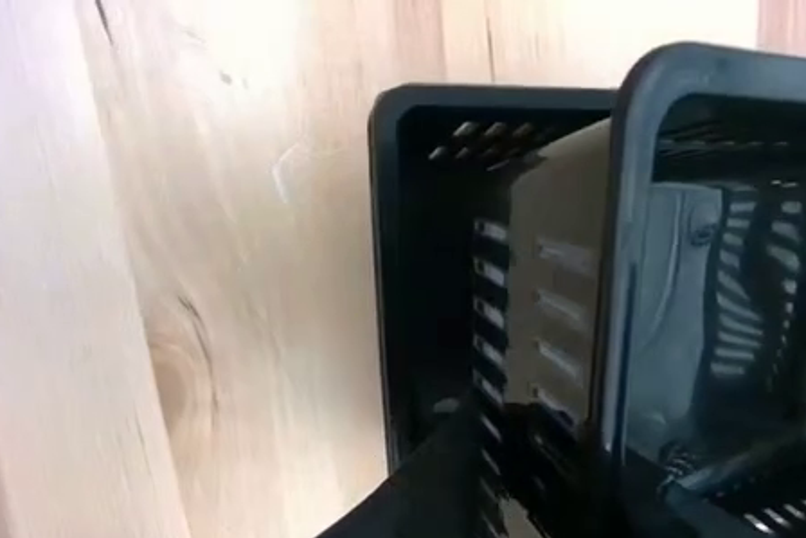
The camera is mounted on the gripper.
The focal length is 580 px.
Give the horizontal offset in the image from the fingertips to the black basket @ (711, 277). [cm] Tell me briefly.

About 6.8 centimeters to the right, I think.

If the end effector travels 20 centimeters straight along where it's pointed, does it stop short of the black basket? Answer yes or no.

no

